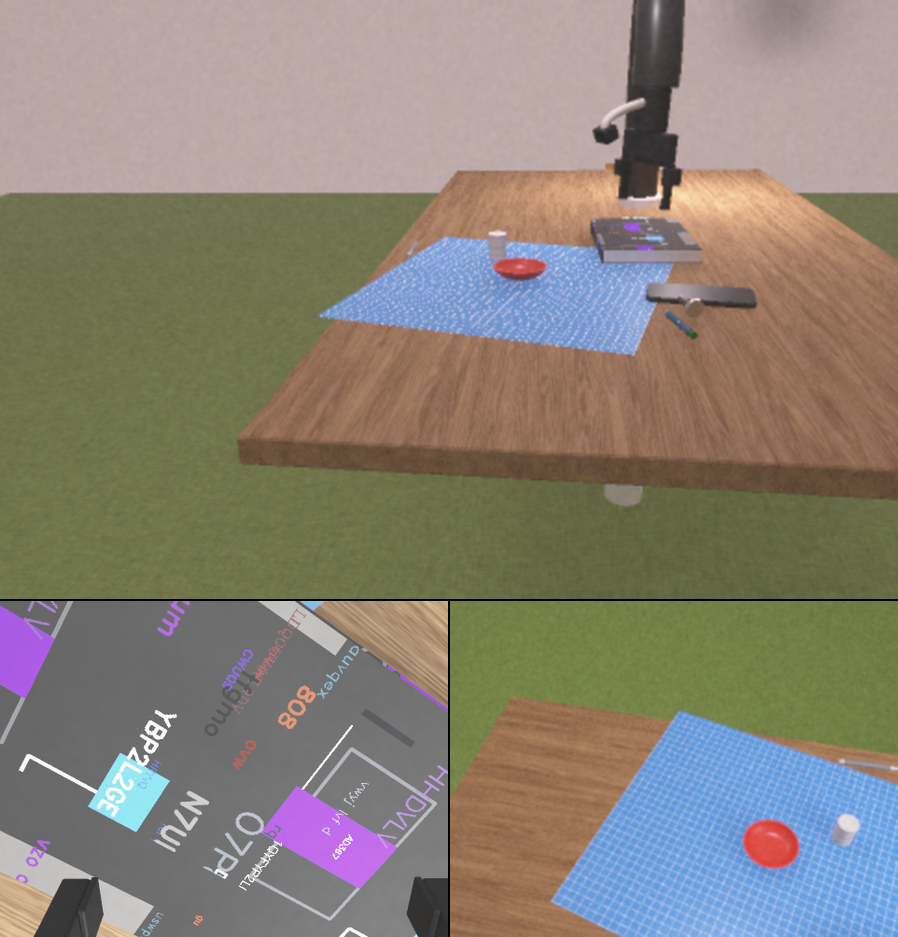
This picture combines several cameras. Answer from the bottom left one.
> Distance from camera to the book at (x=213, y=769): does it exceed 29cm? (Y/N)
N
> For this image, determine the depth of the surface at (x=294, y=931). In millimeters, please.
206mm or so.
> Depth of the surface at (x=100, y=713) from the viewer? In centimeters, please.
Close to 16.6cm.
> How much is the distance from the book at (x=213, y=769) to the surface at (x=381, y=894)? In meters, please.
Around 0.094m, point to point.
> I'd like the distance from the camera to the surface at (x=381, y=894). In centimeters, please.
Its depth is about 19.9cm.
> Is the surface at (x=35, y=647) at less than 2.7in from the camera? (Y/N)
N
